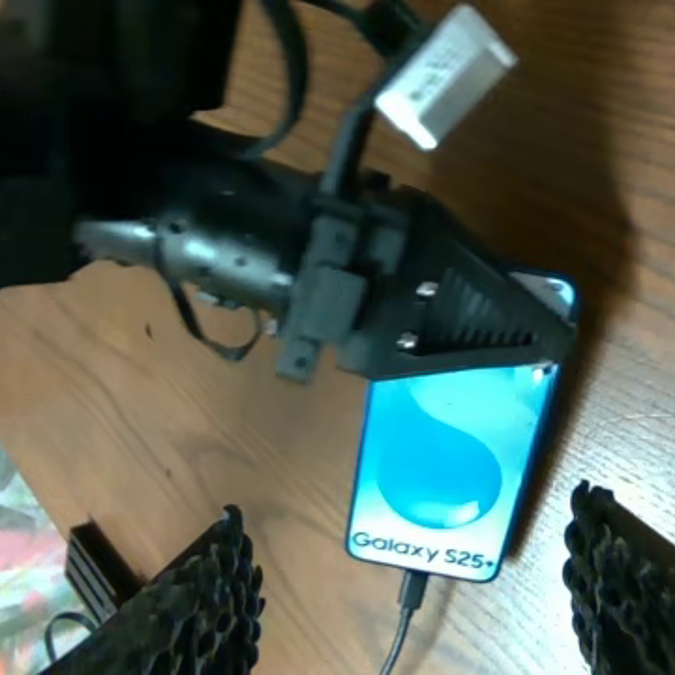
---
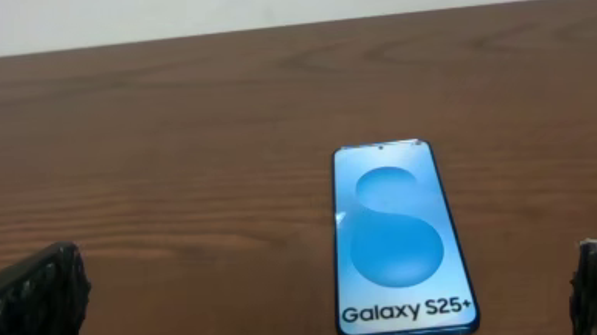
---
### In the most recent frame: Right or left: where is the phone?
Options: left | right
right

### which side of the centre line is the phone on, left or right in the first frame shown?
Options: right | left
right

